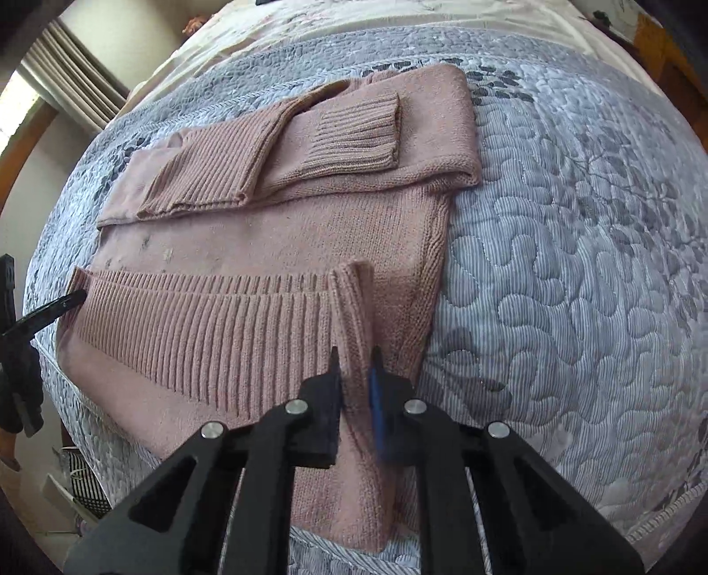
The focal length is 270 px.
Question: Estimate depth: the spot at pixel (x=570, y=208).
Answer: about 13.4 cm

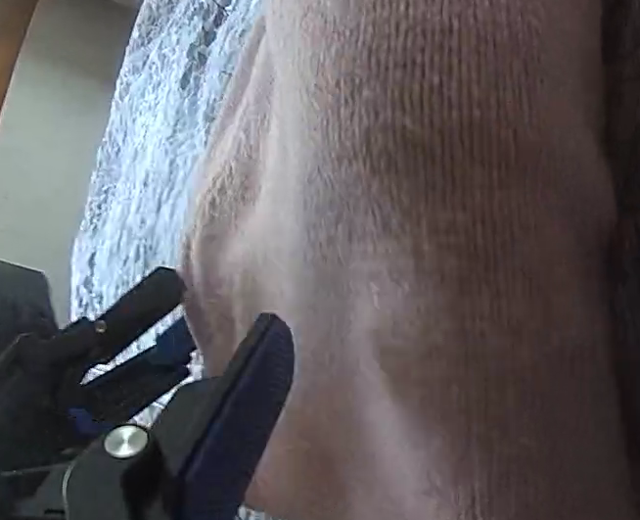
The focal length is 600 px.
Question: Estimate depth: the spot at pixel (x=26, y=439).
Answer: about 26.5 cm

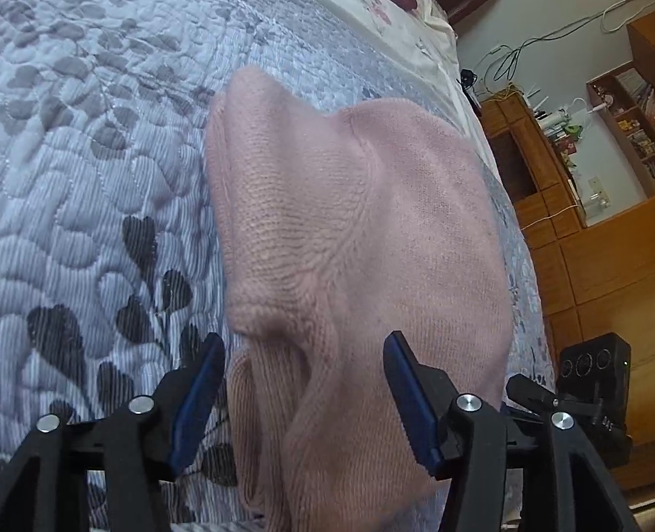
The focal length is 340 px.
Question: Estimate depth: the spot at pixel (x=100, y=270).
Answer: about 11.7 cm

